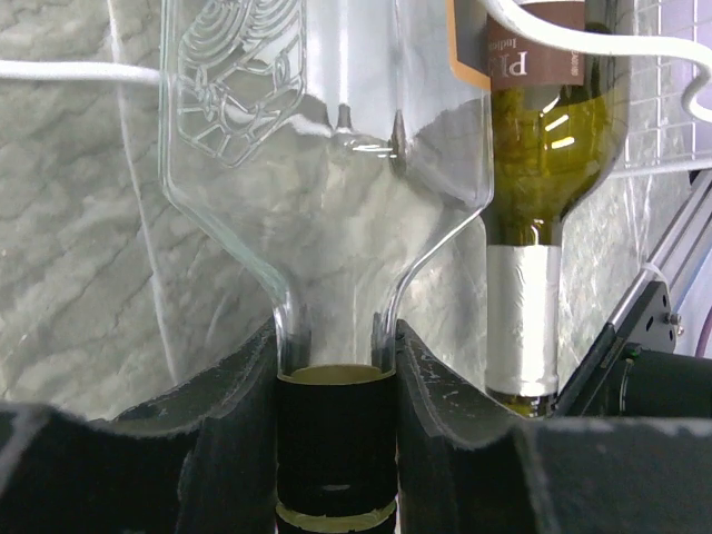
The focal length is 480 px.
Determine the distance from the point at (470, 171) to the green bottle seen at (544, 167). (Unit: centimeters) ~6.7cm
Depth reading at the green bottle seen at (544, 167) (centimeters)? ~17.0cm
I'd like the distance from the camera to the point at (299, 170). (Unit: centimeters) ~10.2cm
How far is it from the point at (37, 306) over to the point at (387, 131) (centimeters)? ~10.2cm
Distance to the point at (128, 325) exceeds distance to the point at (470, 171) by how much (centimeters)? ~2.4cm
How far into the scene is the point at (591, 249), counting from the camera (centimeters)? ~32.4cm
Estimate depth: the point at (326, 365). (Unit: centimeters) ~11.2cm
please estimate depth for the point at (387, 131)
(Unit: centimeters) ~10.3cm
